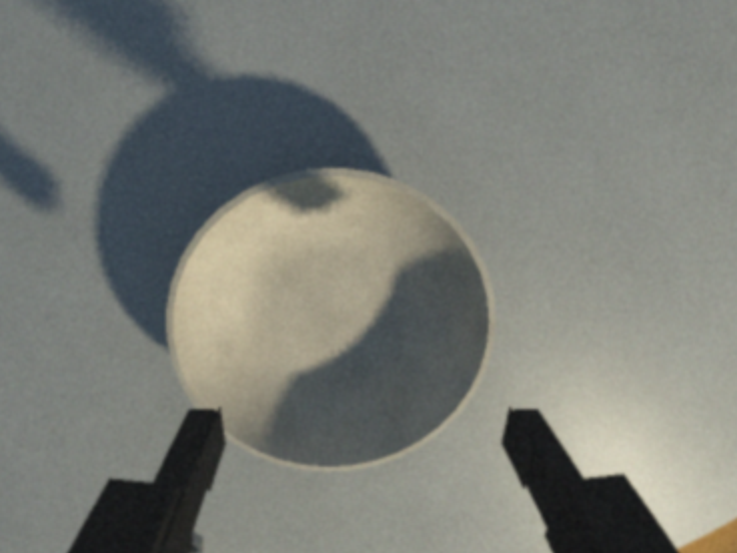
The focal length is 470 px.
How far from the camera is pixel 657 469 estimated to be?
0.942ft

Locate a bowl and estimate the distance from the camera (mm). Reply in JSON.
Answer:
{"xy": [331, 319], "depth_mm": 222}

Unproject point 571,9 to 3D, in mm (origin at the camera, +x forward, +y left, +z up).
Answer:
(189, -99, 134)

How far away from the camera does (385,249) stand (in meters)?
0.212

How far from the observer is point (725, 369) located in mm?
265

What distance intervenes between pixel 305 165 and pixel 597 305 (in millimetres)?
171

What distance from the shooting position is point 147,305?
214 mm

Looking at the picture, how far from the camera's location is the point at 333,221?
0.668 ft

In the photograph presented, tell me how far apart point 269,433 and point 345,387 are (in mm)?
45

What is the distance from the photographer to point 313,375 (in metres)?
0.230

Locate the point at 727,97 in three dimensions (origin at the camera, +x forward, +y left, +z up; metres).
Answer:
(0.207, -0.211, 0.116)

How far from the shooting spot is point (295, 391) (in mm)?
227

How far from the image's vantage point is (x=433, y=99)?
0.653 ft

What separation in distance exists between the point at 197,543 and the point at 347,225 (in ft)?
0.746
